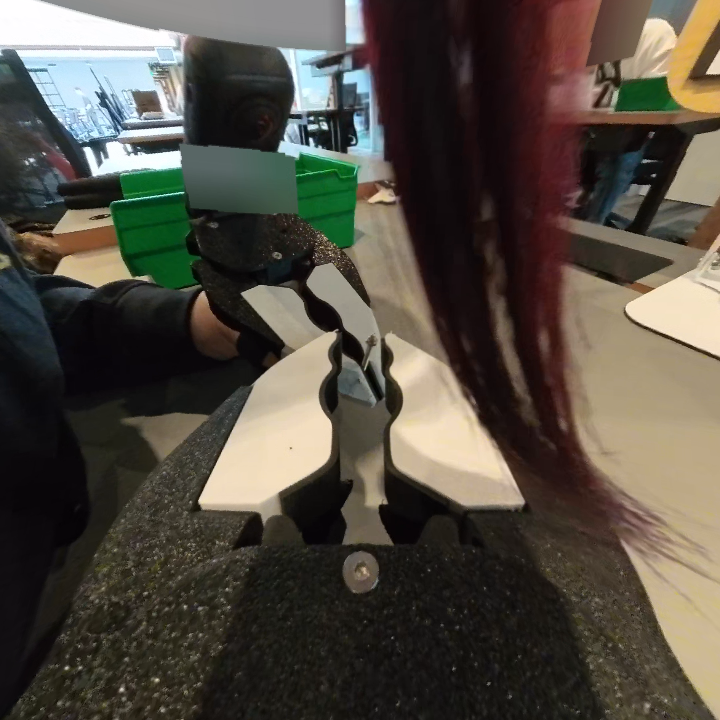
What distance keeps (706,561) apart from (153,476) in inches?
8.94

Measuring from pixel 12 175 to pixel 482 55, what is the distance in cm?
157.6

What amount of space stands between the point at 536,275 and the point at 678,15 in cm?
368.8

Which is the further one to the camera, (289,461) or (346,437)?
(346,437)

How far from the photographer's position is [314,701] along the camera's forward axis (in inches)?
1.45

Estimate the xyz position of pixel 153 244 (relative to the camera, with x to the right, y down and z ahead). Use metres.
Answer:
(-0.222, -0.125, 0.332)

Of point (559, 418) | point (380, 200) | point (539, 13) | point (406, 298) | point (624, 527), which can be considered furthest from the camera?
point (380, 200)

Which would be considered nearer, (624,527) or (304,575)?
(304,575)

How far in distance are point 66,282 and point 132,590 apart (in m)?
0.312

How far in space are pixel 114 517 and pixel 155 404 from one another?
8.5 cm

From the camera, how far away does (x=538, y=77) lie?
0.039m

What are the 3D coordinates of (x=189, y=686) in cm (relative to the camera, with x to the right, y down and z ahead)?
(-2.1, 4.0, 3.8)

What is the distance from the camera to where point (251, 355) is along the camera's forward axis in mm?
195

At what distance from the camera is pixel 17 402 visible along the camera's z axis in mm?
128

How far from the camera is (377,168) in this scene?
795mm

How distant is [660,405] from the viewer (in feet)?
0.686

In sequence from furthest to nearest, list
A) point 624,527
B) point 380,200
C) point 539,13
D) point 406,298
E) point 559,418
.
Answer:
point 380,200
point 406,298
point 624,527
point 559,418
point 539,13

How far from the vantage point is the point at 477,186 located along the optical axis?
1.80 inches

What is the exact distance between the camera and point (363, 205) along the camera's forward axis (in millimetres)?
643

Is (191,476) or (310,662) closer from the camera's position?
(310,662)

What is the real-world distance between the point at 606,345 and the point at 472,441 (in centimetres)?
26.1

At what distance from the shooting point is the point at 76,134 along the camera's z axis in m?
3.061

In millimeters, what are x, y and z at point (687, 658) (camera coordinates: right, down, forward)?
(126, 114, 117)
